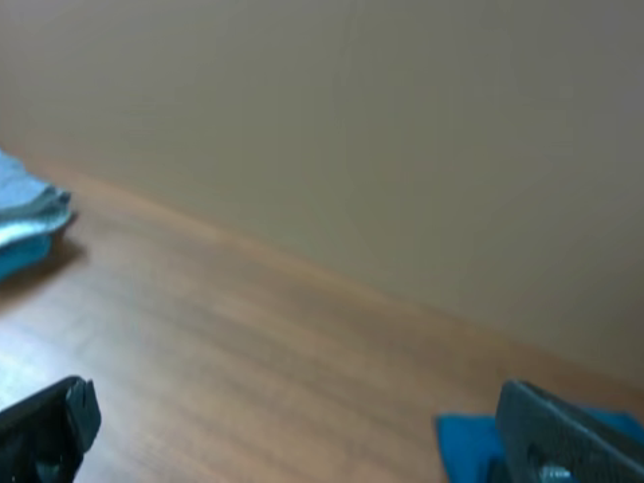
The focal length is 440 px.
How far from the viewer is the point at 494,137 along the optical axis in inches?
20.78

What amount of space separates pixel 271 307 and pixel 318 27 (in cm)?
37.7

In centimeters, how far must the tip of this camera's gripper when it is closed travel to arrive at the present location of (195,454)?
40.1

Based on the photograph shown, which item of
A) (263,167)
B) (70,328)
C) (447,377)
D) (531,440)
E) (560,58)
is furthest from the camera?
(263,167)

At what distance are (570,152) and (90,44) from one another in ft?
2.301

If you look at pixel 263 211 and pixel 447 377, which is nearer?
pixel 447 377

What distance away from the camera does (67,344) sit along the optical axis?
0.503m

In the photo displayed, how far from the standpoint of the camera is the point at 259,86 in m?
0.603

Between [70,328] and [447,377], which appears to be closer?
[70,328]

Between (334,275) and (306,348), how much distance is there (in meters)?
0.168

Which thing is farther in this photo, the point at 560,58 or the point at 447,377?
the point at 447,377

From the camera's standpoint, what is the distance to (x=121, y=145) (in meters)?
0.749

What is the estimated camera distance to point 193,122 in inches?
26.40

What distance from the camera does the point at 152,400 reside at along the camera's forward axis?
469mm

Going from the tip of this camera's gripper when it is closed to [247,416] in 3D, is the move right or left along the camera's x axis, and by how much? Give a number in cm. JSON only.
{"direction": "left", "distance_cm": 7.7}

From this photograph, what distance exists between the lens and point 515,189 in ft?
1.806

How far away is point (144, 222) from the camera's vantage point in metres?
0.731

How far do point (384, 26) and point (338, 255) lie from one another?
33.7 centimetres

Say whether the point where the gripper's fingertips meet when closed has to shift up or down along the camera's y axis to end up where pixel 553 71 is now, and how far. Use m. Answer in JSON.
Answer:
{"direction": "up", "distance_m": 0.214}

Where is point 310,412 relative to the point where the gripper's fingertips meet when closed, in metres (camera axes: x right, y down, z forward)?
(-0.008, 0.161, 0.404)

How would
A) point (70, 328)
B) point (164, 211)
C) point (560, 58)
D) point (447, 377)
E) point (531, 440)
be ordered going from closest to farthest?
point (531, 440), point (560, 58), point (70, 328), point (447, 377), point (164, 211)

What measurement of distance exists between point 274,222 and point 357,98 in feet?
0.809

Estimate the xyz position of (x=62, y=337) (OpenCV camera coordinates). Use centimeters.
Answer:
(-31.5, 11.6, 50.8)

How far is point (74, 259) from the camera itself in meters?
0.623

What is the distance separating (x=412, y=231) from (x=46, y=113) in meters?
0.696

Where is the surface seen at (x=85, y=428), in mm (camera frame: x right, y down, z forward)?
(-51, 40, 90)

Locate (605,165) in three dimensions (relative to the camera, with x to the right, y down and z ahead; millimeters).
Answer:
(316, -85, 500)
